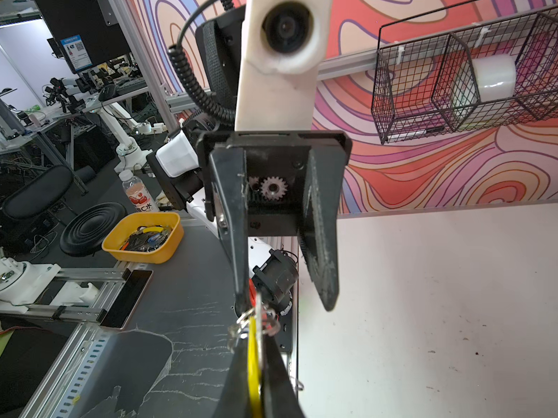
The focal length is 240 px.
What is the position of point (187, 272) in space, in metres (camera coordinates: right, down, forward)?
(-0.264, 0.169, 0.651)

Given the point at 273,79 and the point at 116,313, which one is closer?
the point at 273,79

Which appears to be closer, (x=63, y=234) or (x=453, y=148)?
(x=453, y=148)

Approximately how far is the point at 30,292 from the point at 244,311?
2.995 ft

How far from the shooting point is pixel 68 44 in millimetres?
522

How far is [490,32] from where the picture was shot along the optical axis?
0.465 meters

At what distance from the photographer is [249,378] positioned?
0.223ft

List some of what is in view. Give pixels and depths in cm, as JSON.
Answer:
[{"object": "yellow-tagged key", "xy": [255, 375], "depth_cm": 6.9}]

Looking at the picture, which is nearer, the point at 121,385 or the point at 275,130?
the point at 275,130

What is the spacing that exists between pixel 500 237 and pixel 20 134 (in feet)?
11.494

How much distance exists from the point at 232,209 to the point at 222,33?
138 mm

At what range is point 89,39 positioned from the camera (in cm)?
54.8

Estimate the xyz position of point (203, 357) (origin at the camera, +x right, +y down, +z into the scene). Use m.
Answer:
(-0.162, 0.295, 0.489)

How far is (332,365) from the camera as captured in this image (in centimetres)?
45.8

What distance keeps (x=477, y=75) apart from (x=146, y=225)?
2.934ft

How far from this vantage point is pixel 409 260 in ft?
1.944

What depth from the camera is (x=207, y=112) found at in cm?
16.1

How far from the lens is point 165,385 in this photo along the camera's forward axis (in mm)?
459
